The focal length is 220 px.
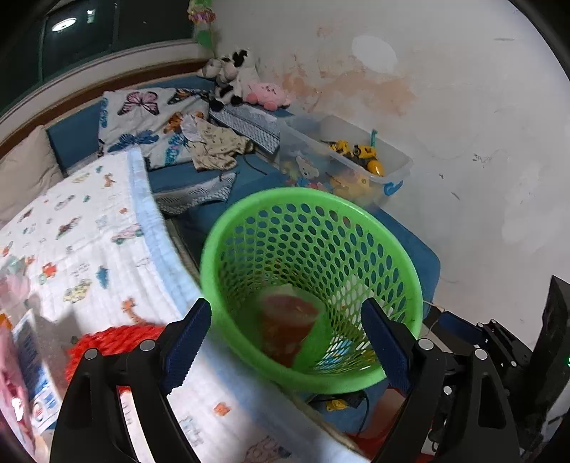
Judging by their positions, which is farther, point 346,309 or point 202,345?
point 346,309

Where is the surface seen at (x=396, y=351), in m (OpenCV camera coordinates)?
(0.044, 0.043, 0.070)

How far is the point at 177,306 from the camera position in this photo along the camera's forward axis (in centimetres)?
18.9

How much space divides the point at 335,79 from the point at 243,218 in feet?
2.720

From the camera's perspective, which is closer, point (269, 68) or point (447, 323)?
point (447, 323)

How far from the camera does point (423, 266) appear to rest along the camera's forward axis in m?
0.683

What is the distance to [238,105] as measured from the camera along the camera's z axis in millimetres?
939

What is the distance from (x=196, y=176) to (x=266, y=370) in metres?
0.826

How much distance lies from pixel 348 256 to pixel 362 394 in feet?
0.904

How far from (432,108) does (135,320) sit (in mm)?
899

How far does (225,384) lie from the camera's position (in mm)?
153

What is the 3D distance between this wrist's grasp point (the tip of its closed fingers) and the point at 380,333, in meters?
0.062

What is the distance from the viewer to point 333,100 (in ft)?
2.549

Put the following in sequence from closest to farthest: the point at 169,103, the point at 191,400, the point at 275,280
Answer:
the point at 191,400, the point at 275,280, the point at 169,103

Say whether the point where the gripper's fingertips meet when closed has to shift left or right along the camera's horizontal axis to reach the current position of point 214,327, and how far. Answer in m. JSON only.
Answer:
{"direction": "left", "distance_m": 0.063}

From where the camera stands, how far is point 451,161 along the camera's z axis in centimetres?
55.1

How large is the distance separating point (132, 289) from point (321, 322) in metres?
0.360

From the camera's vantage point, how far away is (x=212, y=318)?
175 millimetres

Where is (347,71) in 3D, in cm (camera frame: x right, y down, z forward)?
(25.2, -68.6, 65.7)

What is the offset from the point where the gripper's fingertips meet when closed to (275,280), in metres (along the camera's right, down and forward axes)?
(-0.019, 0.044, 0.314)

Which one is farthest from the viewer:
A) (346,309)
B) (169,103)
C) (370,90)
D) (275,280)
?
(169,103)

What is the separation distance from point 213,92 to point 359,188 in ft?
3.222

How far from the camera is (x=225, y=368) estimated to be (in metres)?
0.162

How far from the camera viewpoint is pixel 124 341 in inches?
5.02

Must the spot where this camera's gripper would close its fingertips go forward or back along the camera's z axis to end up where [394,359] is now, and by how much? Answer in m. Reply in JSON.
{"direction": "back", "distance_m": 0.060}

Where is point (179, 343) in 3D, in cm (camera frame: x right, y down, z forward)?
(-4.2, 4.0, 7.3)

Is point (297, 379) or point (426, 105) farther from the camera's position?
point (426, 105)
